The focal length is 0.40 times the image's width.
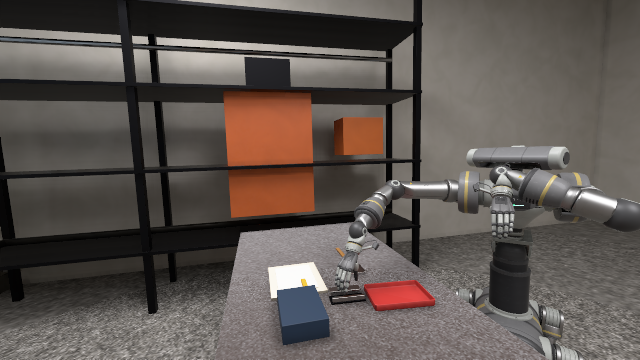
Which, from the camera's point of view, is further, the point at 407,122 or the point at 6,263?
the point at 407,122

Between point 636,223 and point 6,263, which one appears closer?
point 636,223

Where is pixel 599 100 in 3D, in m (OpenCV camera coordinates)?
(4.851, -1.380, 4.647)

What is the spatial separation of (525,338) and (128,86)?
2966 millimetres

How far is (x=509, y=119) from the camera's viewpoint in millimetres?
4255

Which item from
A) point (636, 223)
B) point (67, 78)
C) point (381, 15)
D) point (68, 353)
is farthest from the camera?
point (381, 15)

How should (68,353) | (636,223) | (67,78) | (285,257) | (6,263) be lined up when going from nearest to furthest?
1. (636,223)
2. (285,257)
3. (68,353)
4. (6,263)
5. (67,78)

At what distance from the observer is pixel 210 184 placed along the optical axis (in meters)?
3.327

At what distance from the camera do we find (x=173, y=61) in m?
3.107

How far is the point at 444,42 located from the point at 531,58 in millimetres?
1595

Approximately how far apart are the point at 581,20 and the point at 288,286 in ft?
20.700

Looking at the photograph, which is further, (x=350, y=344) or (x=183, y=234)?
(x=183, y=234)

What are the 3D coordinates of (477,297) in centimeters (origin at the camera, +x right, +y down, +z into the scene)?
(89.2, 66.6, 151.6)

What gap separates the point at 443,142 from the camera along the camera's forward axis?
158.35 inches

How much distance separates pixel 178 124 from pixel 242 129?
122.5 cm

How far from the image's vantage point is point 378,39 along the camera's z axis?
9.680ft

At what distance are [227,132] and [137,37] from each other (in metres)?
1.774

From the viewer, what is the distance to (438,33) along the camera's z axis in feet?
12.582

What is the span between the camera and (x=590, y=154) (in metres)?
4.718

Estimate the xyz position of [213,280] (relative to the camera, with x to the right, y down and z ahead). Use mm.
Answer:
(-1170, 1104, 2941)

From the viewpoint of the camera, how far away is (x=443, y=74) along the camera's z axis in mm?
3915

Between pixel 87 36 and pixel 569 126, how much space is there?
698.4 centimetres

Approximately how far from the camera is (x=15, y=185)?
9.440ft
